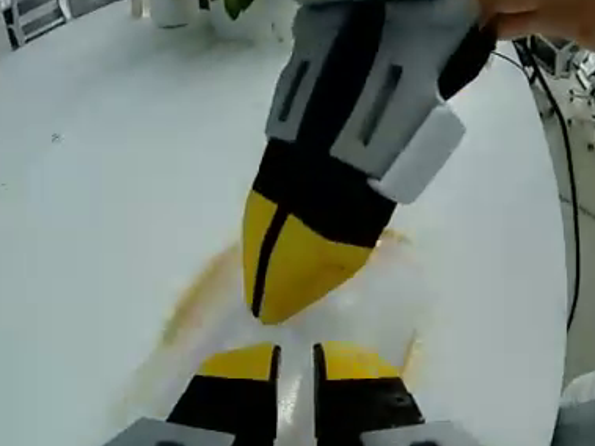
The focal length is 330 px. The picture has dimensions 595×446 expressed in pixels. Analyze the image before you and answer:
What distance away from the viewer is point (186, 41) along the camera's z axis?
0.526m

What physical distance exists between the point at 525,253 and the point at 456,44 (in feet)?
0.926

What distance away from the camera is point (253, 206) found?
13.5 centimetres

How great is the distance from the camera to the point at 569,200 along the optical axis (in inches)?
56.65

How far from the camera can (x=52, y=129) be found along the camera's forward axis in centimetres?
34.2

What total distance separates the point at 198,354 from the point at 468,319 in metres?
0.204

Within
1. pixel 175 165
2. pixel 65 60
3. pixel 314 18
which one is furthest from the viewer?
pixel 65 60

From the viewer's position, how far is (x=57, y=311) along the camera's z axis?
0.672 feet

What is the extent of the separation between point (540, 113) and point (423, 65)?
9.201 ft

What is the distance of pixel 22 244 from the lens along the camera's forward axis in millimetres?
235

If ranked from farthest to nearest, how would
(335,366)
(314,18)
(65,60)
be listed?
(65,60) → (314,18) → (335,366)

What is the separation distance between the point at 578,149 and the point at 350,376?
2755 millimetres

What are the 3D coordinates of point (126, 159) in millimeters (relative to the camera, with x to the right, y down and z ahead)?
(-182, -64, 316)

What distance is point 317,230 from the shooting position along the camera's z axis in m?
0.110

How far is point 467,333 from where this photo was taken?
0.227 meters

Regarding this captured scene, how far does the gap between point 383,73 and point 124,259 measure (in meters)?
0.237

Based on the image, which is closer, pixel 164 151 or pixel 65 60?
pixel 164 151

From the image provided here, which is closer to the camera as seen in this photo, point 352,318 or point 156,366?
point 156,366

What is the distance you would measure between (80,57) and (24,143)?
28.1cm

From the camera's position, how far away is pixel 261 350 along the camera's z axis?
0.106 meters

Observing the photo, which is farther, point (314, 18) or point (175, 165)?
point (175, 165)

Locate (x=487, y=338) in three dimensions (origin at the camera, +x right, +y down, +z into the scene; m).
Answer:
(0.150, 0.096, 0.224)

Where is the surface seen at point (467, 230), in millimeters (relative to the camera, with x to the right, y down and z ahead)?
(163, 10, 292)
